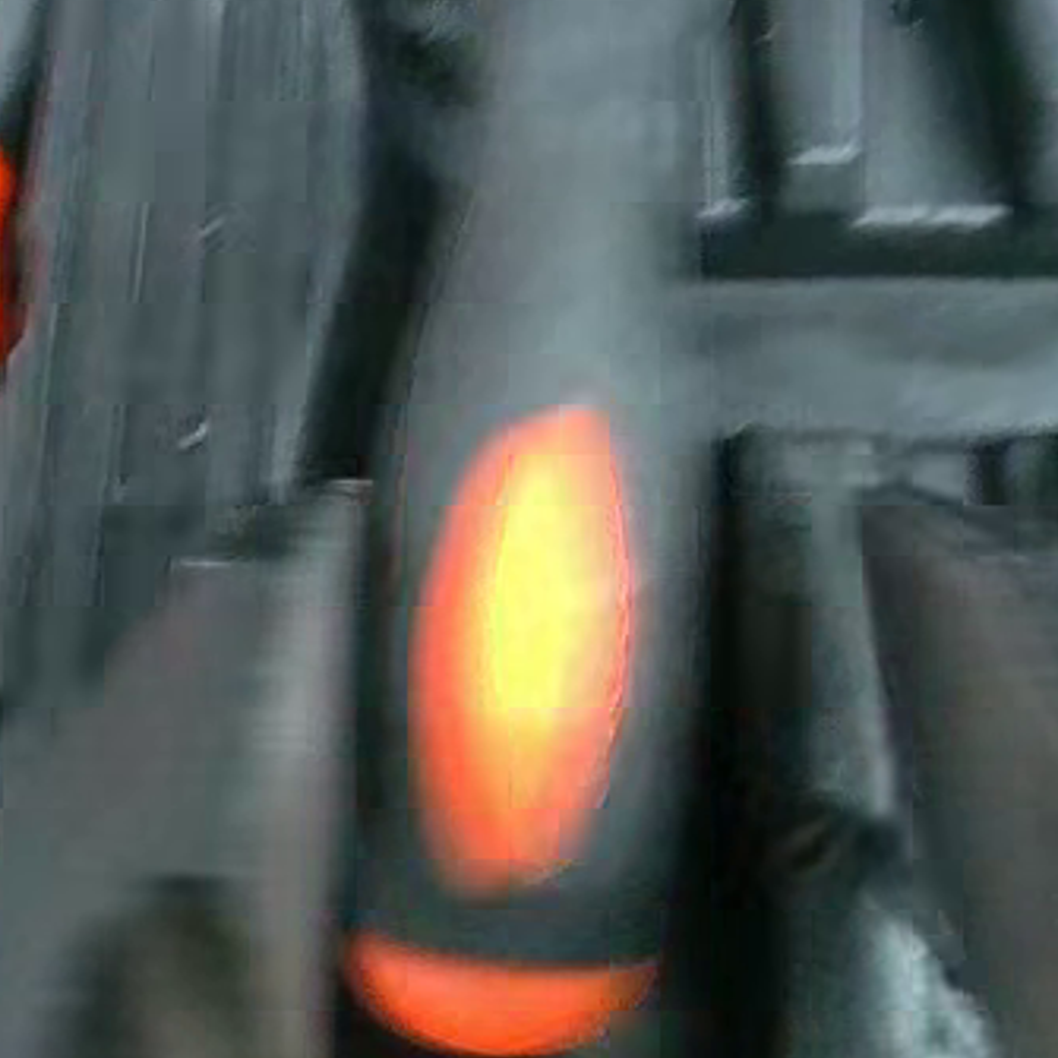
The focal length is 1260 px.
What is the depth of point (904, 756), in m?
0.099
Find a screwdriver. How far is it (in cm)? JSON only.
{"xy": [541, 494], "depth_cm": 9.1}
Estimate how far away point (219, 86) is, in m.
0.109
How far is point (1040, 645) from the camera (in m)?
0.078
